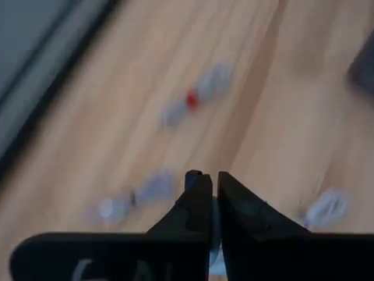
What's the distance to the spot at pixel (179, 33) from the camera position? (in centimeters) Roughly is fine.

41 cm, roughly.

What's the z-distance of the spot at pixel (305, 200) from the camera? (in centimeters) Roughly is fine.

About 30 cm.

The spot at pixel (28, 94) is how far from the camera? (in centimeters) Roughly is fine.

Approximately 40 cm.

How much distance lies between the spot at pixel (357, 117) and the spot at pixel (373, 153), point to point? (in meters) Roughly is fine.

0.05 m or so.

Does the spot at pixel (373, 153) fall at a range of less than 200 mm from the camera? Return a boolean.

false

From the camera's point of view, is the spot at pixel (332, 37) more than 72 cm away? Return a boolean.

false

